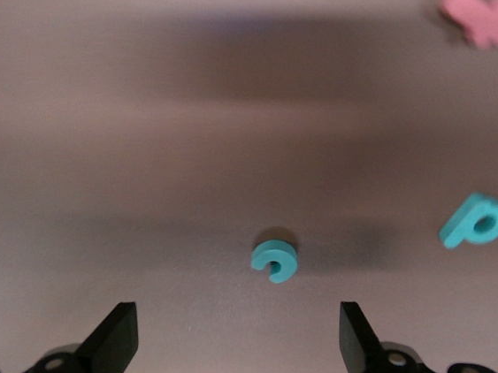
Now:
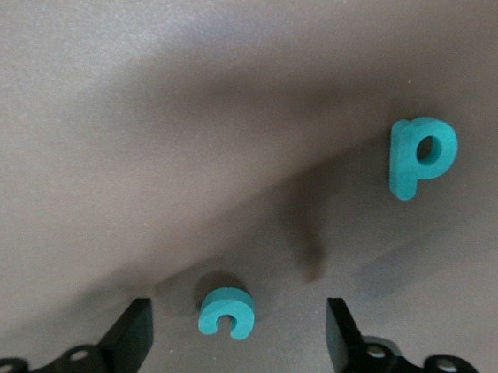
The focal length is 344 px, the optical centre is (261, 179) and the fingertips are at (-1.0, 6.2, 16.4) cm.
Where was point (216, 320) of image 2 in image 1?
[266, 262]
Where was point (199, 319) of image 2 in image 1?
[254, 256]
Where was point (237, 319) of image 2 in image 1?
[281, 267]
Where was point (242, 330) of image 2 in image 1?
[281, 276]
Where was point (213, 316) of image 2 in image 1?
[265, 258]
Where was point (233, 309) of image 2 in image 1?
[283, 260]
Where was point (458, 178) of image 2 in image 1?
[495, 250]
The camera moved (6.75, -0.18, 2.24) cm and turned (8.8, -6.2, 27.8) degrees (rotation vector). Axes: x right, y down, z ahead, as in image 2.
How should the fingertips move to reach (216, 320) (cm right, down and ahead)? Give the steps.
Match in image 1: (266, 262)
Lens distortion: small
With the camera's turn undone = (266, 262) rotated by (-8.8, 6.2, -27.8) degrees = (357, 298)
Shift in x = 357 - 216 = 141 px
Pixels from centre = 357 - 261 = 96 px
Depth = (focal length * move right - pixels from centre * move ahead) / shift = (344 * 6.75 - 96 * 2.24) / 141 = (2322 - 215.04) / 141 = 2106.96 / 141 = 14.9 cm
Right of the camera = (x - centre x) * depth / focal length = (216 - 261) * 14.9 / 344 = -1.9 cm
Down from the camera = (y - centre y) * depth / focal length = (320 - 179) * 14.9 / 344 = 6.1 cm
From the fingertips = (right, down, depth) - fingertips = (-1.9, 6.1, 14.9) - (-1.0, 6.2, 16.4) = (-0.9, -0.1, -1.5) cm
If I closed now, would that point be between the fingertips? yes
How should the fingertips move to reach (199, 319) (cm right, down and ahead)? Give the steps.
Match in image 1: (254, 256)
Lens distortion: small
With the camera's turn undone = (254, 256) rotated by (-8.8, 6.2, -27.8) degrees = (342, 298)
Shift in x = 342 - 199 = 143 px
Pixels from centre = 342 - 261 = 81 px
Depth = (focal length * move right - pixels from centre * move ahead) / shift = (344 * 6.75 - 81 * 2.24) / 143 = (2322 - 181.44) / 143 = 2140.56 / 143 = 15.0 cm
Right of the camera = (x - centre x) * depth / focal length = (199 - 261) * 15.0 / 344 = -2.7 cm
Down from the camera = (y - centre y) * depth / focal length = (319 - 179) * 15.0 / 344 = 6.1 cm
From the fingertips = (right, down, depth) - fingertips = (-2.7, 6.1, 15.0) - (-1.0, 6.2, 16.4) = (-1.7, -0.1, -1.4) cm
If I closed now, would that point be between the fingertips? yes
